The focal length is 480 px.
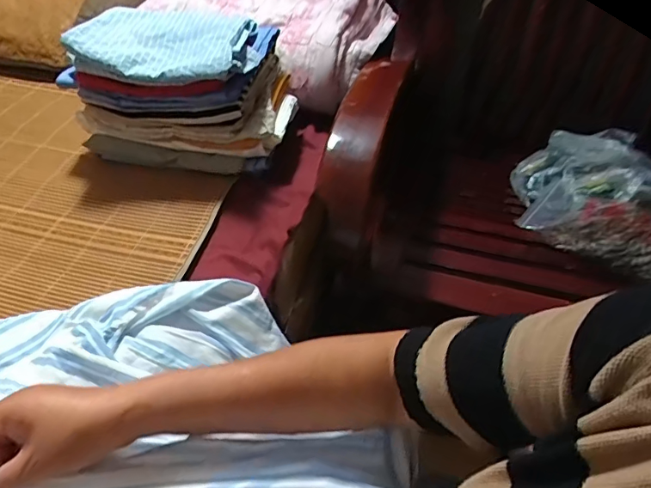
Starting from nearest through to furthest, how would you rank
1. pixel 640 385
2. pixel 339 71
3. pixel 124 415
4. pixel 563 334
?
pixel 640 385 → pixel 563 334 → pixel 124 415 → pixel 339 71

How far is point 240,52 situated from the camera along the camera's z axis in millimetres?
647

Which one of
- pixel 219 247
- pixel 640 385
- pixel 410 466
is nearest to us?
pixel 640 385

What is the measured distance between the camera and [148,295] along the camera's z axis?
0.537m

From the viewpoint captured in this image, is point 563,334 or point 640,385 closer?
point 640,385

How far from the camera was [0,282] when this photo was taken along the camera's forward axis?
60.8 cm

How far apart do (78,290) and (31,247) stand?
0.350 ft

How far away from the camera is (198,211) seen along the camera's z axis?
2.178ft

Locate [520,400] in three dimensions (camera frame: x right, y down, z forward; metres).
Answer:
(0.121, 0.097, 0.304)

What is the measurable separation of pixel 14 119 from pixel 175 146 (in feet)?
1.197

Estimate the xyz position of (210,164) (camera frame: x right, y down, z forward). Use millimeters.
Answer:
(-178, -122, 734)

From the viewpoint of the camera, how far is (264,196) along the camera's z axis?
27.34 inches

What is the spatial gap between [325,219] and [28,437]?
16.95 inches

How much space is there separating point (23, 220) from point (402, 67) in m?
0.648

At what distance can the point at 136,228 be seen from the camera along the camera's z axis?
0.654m

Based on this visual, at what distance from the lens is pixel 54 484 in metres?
0.349

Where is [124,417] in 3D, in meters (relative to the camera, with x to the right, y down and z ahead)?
(-0.151, 0.130, 0.355)

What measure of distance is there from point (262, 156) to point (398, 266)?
0.277 m

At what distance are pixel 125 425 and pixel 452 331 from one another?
0.258 m

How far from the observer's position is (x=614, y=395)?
24.2 centimetres

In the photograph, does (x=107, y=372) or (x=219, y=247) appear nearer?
(x=107, y=372)

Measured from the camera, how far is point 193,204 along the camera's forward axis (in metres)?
0.674

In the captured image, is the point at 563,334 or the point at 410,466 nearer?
the point at 563,334
